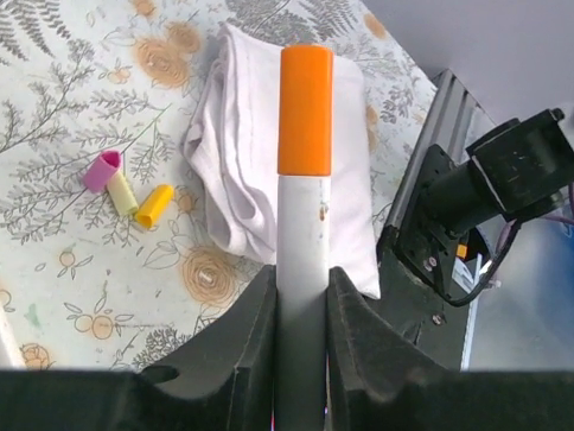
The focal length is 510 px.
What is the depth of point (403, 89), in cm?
64.3
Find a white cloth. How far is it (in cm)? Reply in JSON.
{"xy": [229, 144], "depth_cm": 36.9}
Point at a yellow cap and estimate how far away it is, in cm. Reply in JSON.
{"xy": [146, 216], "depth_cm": 30.9}
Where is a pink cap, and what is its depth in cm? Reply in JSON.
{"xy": [103, 168], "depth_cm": 28.6}
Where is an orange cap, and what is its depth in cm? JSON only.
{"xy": [306, 61], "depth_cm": 11.8}
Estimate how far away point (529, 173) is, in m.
0.439
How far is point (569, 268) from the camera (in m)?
0.733
